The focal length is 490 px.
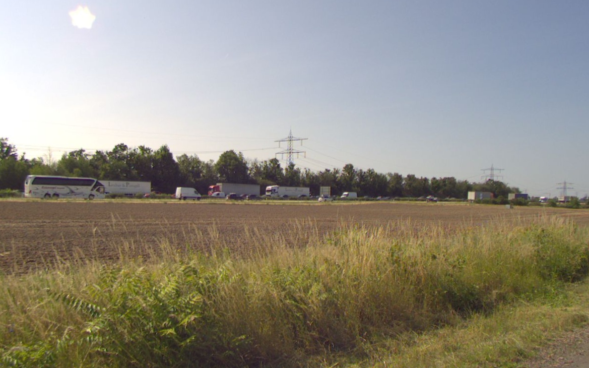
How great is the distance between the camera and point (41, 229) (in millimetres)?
17907

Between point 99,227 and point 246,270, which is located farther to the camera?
point 99,227

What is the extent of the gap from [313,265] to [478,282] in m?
2.73

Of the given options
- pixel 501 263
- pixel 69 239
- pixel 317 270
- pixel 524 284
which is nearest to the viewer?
pixel 317 270

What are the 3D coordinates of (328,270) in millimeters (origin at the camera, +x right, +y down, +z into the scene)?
(456, 1152, 6873)

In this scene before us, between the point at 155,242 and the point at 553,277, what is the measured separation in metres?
10.3

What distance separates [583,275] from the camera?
11497mm

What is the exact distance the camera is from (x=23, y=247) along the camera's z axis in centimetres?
1203

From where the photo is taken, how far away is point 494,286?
9.09 metres

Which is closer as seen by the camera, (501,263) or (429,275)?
(429,275)

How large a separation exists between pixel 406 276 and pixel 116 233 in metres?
12.9

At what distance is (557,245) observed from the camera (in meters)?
12.2

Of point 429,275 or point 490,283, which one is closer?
point 429,275

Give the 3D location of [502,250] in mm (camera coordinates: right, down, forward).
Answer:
(3989, 1251, 10109)

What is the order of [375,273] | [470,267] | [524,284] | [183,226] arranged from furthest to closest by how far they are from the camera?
[183,226]
[524,284]
[470,267]
[375,273]

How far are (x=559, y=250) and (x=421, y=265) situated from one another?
579 centimetres

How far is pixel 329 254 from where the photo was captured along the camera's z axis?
7506 millimetres

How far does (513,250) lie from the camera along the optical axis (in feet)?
33.9

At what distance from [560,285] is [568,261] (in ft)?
8.78

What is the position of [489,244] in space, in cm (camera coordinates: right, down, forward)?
(379, 114, 1021)

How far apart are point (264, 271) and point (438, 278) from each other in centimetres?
269

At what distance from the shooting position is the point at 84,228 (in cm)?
1954

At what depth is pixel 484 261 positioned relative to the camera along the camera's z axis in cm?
907
